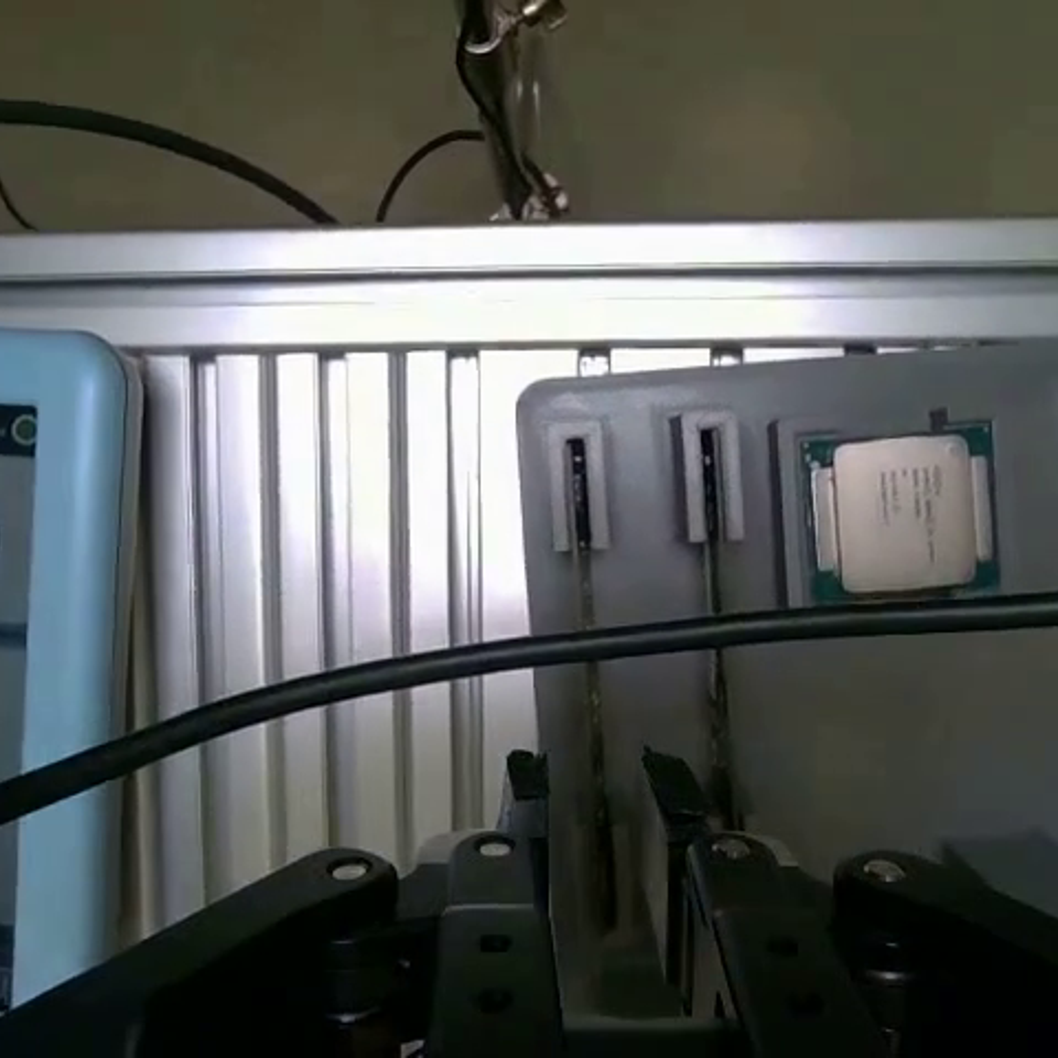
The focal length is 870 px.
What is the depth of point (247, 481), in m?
0.264
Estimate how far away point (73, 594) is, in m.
0.227
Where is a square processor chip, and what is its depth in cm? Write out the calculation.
Position in the image: (902, 505)
Endpoints: (810, 520), (990, 506)
Size in pixels = √((990 − 810)² + (520 − 506)²) = 181 px
Actual size ≈ 5.0 cm
Distance from the camera = focal length × actual size ÷ size in pixels = 870 × 5.0 ÷ 181 = 24.0 cm
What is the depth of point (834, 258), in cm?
25.7
